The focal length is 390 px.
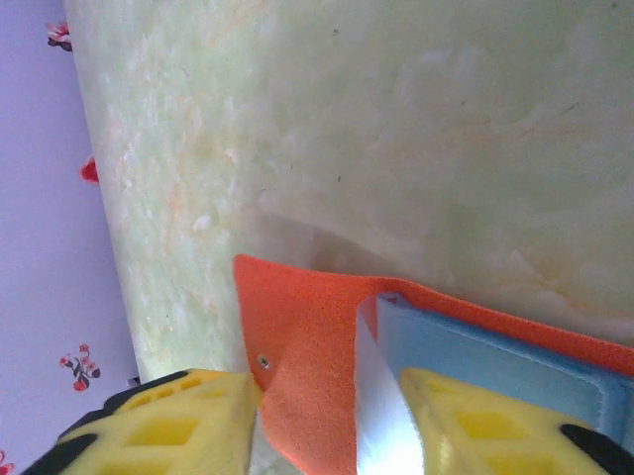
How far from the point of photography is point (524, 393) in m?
0.088

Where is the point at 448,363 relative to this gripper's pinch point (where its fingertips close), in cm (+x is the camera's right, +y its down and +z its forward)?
(3.2, -0.3, 0.9)

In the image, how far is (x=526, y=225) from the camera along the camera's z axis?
9.1 cm

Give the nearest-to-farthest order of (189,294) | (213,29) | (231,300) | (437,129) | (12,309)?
(437,129)
(213,29)
(231,300)
(189,294)
(12,309)

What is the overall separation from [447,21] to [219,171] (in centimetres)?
14.3

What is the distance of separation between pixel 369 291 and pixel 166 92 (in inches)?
7.85

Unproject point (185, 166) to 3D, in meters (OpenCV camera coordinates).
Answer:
(-0.085, -0.045, 0.244)

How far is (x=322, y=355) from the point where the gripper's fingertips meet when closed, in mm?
49

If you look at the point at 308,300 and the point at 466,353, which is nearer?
the point at 466,353

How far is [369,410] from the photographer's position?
0.405 feet

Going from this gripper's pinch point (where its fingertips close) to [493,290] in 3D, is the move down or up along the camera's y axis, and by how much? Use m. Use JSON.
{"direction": "up", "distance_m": 0.023}

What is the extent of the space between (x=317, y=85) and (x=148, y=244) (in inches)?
10.63

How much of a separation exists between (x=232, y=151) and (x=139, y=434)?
0.487 ft

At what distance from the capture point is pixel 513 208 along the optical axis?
9.2 cm

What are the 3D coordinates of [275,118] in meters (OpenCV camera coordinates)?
(-0.018, -0.050, 0.159)

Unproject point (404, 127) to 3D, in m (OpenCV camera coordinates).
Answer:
(0.025, -0.032, 0.112)

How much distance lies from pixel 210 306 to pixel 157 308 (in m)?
0.140

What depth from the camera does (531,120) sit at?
8.5cm

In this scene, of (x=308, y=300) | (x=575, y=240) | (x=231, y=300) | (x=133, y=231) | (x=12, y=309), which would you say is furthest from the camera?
(x=12, y=309)

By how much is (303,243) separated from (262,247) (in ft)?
0.115

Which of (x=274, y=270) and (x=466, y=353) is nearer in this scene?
(x=466, y=353)

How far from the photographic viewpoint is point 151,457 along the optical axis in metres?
0.059

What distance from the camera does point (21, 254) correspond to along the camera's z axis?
500 mm

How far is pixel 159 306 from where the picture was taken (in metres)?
0.357

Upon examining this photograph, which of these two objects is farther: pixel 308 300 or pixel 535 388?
pixel 308 300

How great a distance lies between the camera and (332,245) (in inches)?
5.81

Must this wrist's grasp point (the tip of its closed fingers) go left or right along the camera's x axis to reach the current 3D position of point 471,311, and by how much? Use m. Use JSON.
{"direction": "right", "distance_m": 0.039}
